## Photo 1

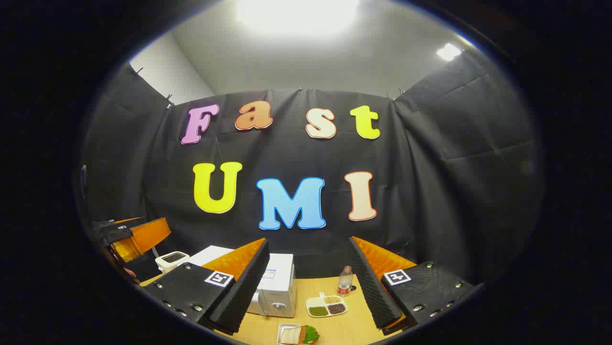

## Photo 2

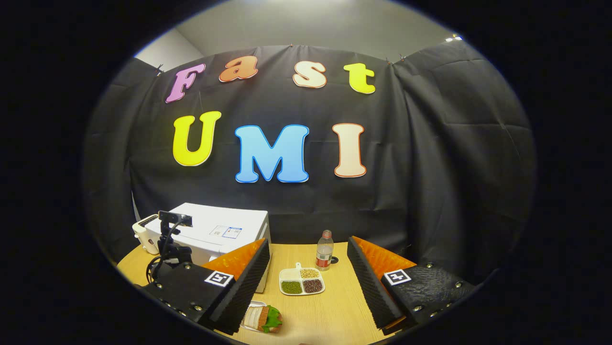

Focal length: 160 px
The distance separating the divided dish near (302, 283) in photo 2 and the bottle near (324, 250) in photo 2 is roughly 16cm.
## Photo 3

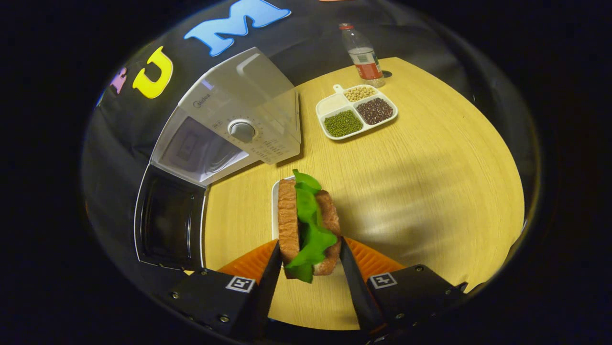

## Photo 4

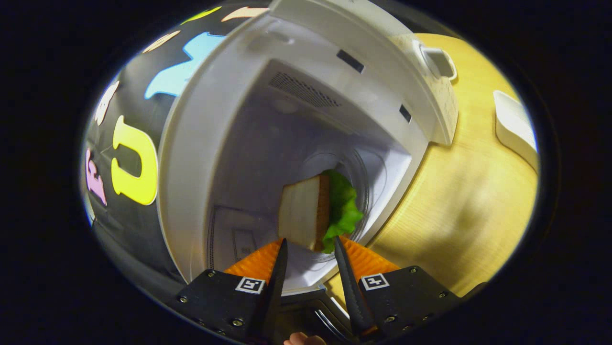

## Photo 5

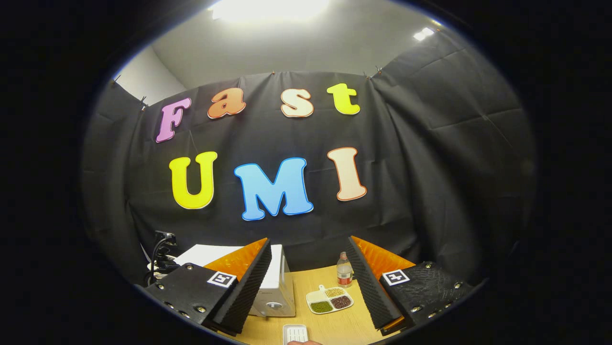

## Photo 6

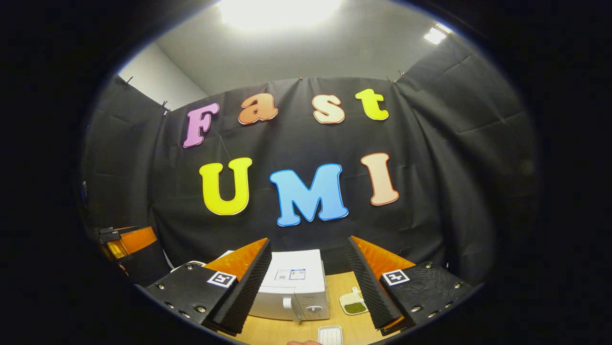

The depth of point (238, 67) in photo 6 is 131cm.
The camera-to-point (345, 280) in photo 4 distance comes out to 7cm.
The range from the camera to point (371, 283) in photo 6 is 7cm.
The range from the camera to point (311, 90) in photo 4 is 9cm.
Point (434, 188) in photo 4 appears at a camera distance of 15cm.
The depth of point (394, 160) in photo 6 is 72cm.
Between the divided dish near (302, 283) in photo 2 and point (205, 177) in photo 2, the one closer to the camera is the divided dish near (302, 283) in photo 2.
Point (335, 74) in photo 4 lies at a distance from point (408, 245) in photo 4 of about 23cm.
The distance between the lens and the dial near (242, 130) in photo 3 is 21cm.
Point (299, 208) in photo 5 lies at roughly 70cm from the camera.
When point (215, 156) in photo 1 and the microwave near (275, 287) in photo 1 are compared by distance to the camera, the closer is the microwave near (275, 287) in photo 1.
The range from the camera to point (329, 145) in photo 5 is 76cm.
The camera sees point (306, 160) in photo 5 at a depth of 73cm.
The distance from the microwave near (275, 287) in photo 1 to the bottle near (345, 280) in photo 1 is 29cm.
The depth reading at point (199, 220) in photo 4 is 7cm.
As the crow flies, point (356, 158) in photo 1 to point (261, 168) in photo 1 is 52cm.
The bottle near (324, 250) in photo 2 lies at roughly 46cm from the camera.
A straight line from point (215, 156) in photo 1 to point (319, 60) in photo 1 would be 176cm long.
